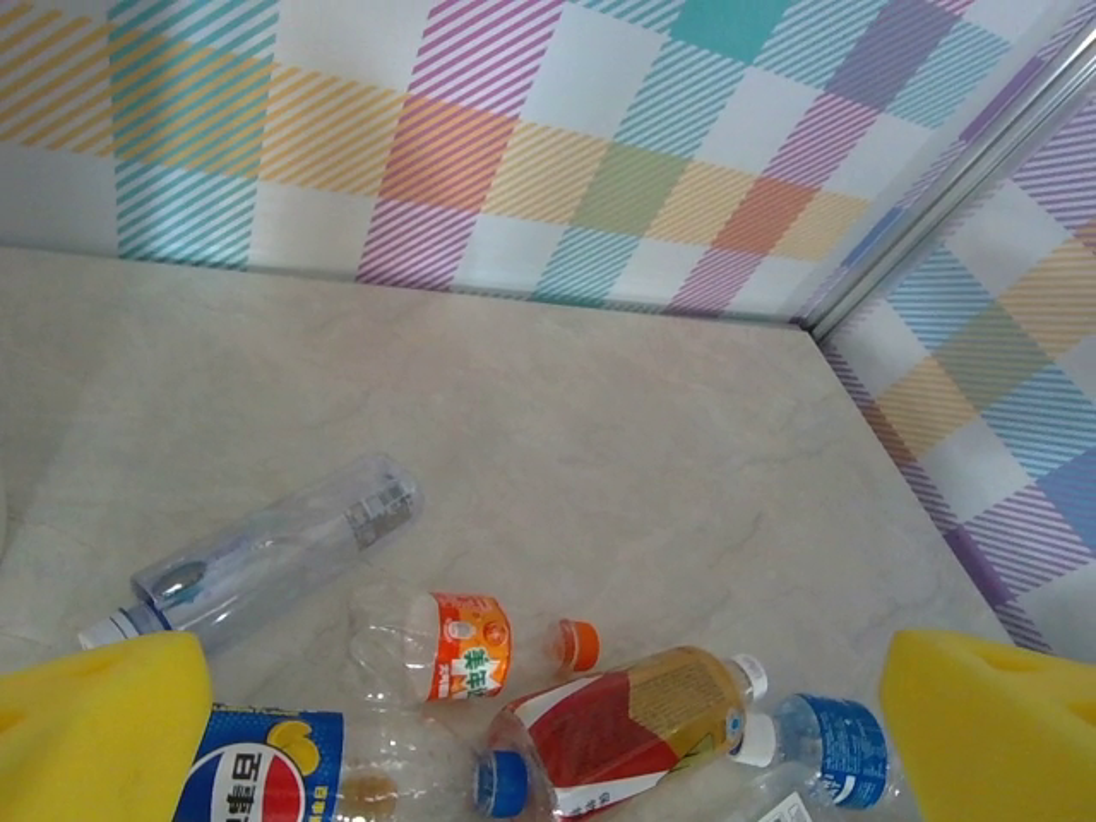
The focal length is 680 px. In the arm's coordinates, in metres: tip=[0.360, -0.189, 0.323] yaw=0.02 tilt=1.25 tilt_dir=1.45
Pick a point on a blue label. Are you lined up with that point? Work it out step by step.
Blue label: pixel (268, 762)
Going straight down, the gripper lands: below the picture
Gap right in the picture ≈ -0.017 m
Gap up in the picture ≈ 0.050 m
Picture right, in the arm's axes = (cos(yaw), sin(yaw)) = (cos(0.02), sin(0.02)) = (1.000, 0.020)
Picture up, in the arm's axes = (-sin(yaw), cos(yaw)) = (-0.020, 1.000)
Move = gap right × picture right + gap up × picture up = -0.017 × (1.000, 0.020) + 0.050 × (-0.020, 1.000) = (-0.018, 0.050) m
Target = tip + move = (0.360, -0.189) + (-0.018, 0.050) = (0.342, -0.139) m
Distance to move = √((-0.018)² + 0.050²) = 0.053 m
Lined up (within 0.02 m)? 0.053 ≥ 0.02, so no
